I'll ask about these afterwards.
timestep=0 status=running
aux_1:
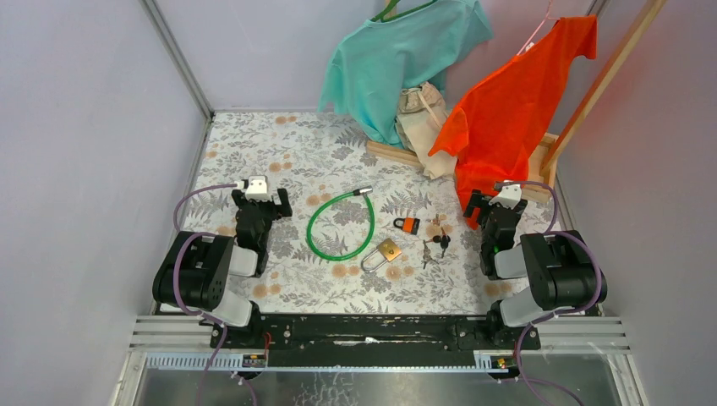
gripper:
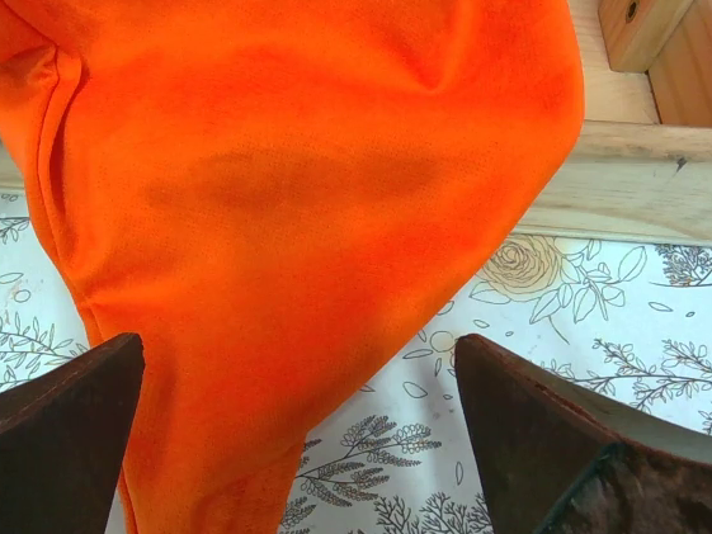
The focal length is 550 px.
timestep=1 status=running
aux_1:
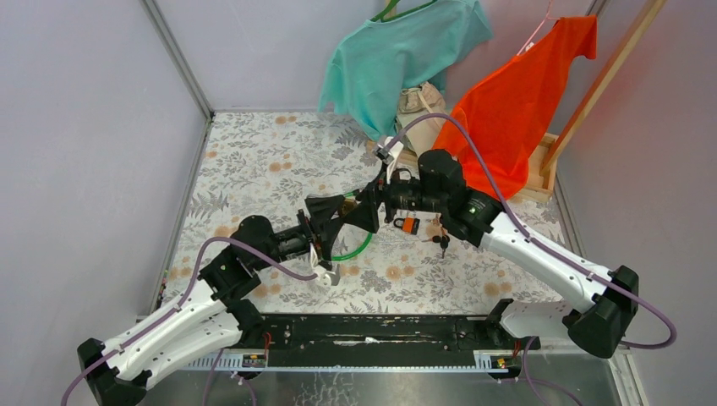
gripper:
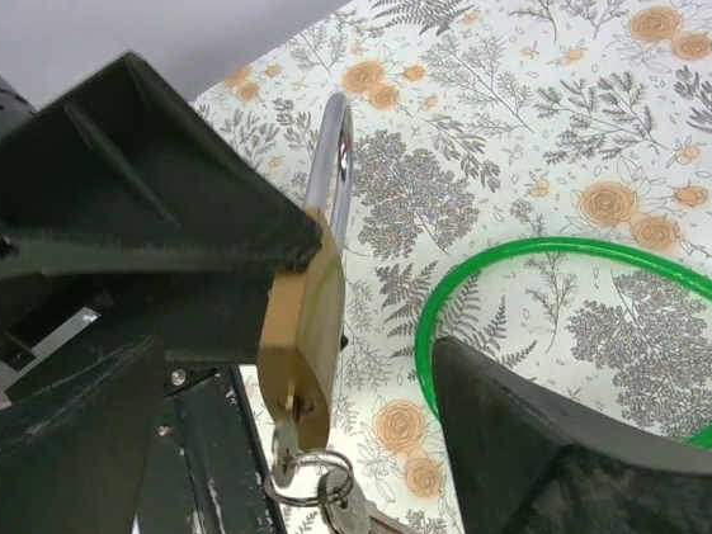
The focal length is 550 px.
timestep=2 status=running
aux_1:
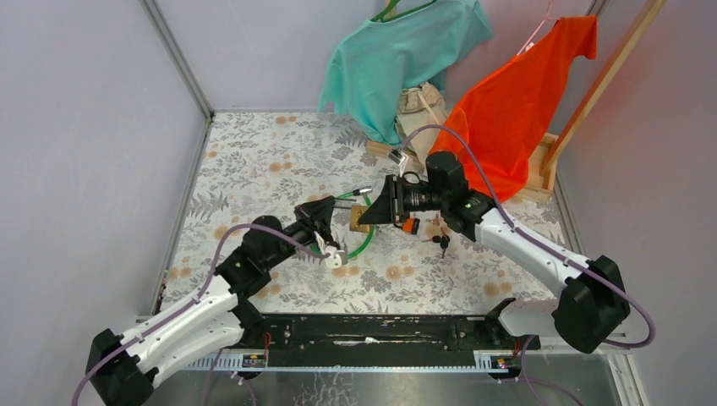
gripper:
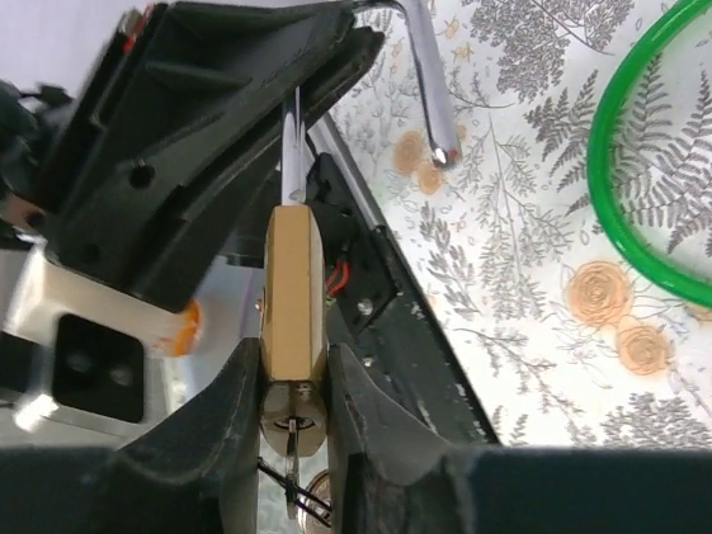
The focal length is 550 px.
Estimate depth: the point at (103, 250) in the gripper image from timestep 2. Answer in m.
0.182
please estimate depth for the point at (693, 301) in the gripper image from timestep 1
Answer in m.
0.403
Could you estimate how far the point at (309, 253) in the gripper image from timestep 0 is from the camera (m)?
0.193
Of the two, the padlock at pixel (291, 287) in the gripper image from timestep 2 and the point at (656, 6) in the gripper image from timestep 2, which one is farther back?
point at (656, 6) in the gripper image from timestep 2
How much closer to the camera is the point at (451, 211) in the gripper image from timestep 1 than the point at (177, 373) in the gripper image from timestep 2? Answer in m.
0.415
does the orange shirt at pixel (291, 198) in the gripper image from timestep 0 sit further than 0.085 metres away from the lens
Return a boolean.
True
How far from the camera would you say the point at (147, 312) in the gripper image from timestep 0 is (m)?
0.196
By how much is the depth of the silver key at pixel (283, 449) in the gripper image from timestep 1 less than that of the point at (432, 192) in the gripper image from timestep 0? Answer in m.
0.046
